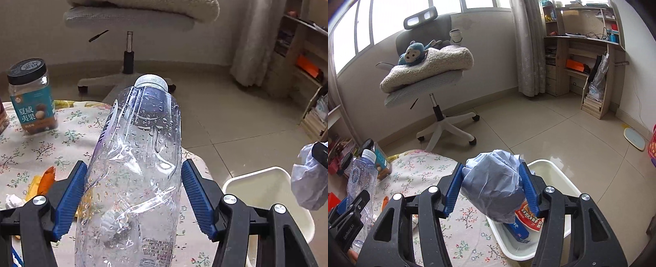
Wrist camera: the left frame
Q: Taking the point at (11, 88) as the reference, how far behind it is the point at (216, 91) in depth?
A: The depth gap between the point at (11, 88) and the farther point at (216, 91) is 96.5 cm.
Q: please estimate depth for the point at (74, 37)
A: The distance between the lens and the point at (74, 37) is 95.8 cm.
Q: how much further back is the point at (69, 31) compared to the point at (183, 221)
A: In this image, the point at (69, 31) is behind the point at (183, 221) by roughly 63.4 cm.
Q: how far apart the point at (25, 100) and the point at (74, 37)
A: From the point at (25, 100) to the point at (74, 37) it is 91.0 cm.
Q: Relative to the camera, is the point at (25, 100) nearer than the point at (229, 104)? Return a boolean.
A: true
